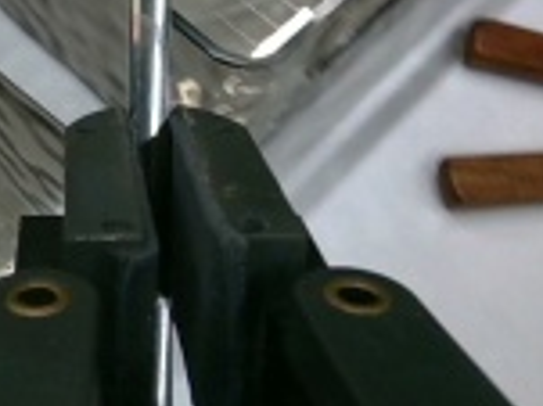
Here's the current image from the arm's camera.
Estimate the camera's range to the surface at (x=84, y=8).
Approximately 20.1 centimeters

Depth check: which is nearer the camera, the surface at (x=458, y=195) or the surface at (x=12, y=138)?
The surface at (x=12, y=138)

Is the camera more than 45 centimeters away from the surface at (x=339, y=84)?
No

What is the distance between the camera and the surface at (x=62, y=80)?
Approximately 24.6 centimeters

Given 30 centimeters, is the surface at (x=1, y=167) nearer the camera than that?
Yes

